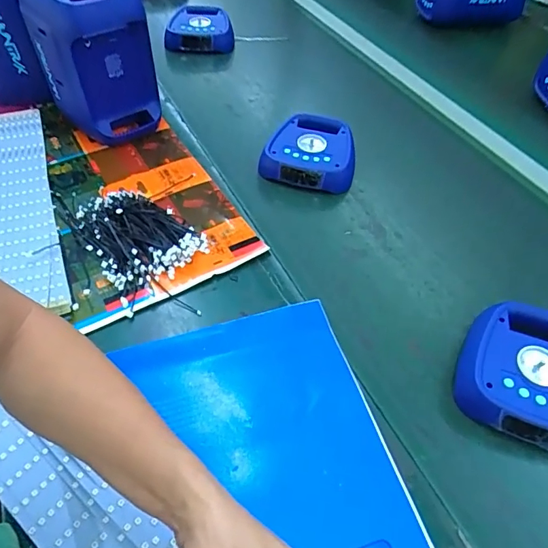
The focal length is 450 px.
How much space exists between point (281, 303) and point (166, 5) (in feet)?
2.945

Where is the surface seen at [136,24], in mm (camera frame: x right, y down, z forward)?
(-205, -371, 669)

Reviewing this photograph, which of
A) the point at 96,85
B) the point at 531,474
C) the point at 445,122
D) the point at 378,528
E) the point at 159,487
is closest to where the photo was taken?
the point at 159,487

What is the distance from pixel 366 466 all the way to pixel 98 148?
66.1 centimetres

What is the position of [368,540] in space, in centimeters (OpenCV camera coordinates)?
(9.3, 26.0, 43.5)

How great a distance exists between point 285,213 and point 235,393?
330 millimetres

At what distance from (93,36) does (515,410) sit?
0.733 meters

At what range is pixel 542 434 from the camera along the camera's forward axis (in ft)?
1.582

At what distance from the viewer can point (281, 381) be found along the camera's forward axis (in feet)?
1.739

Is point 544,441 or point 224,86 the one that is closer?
point 544,441

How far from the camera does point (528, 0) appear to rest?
3.431ft

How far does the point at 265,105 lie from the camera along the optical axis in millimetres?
883

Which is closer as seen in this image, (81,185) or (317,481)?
(317,481)

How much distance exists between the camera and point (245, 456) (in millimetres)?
492

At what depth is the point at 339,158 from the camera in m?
0.740

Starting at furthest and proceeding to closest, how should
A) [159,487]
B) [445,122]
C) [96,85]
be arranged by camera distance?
[445,122] > [96,85] > [159,487]

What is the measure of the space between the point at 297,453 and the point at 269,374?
0.093 metres

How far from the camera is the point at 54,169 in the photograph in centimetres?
74.7

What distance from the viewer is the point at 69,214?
68.5 cm

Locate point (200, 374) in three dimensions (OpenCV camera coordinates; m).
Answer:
(-0.088, 0.121, 0.534)

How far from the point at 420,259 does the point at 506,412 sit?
0.788ft

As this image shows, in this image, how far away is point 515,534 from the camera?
0.449 metres

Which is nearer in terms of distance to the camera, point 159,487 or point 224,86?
point 159,487
